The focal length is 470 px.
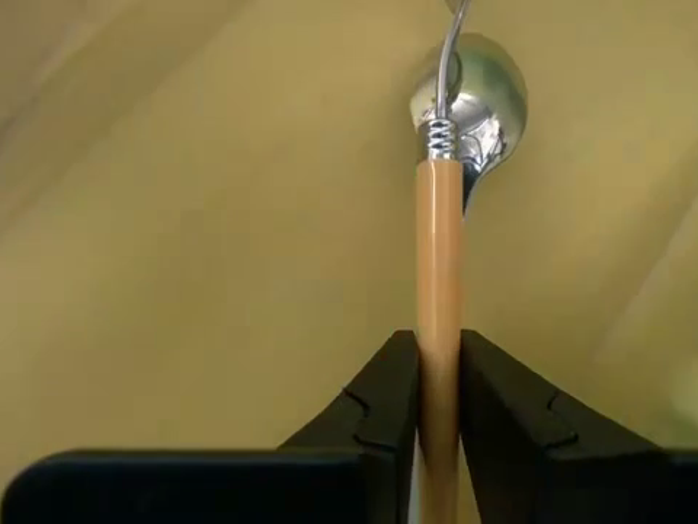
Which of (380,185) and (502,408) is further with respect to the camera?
(380,185)

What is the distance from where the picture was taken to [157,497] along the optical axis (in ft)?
0.122

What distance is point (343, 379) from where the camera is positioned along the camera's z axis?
0.418ft

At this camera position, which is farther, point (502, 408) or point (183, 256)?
point (183, 256)

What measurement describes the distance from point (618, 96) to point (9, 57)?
0.163 m

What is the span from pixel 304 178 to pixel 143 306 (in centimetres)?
5.6

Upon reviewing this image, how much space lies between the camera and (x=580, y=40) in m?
0.120

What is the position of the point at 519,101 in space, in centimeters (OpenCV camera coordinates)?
(4.0, -3.8, 10.8)

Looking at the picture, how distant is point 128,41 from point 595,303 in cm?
14.4

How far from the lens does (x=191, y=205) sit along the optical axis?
0.131m

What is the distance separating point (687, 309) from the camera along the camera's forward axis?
4.66 inches

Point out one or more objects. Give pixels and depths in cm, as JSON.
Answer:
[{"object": "wooden-handled utensil", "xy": [436, 219], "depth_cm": 9.2}]

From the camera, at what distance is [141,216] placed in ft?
0.434

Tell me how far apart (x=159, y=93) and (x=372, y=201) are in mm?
64

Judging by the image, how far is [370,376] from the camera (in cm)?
8.0

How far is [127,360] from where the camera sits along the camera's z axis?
134 millimetres

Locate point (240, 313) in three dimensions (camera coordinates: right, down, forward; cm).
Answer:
(-2.9, 1.4, 13.0)
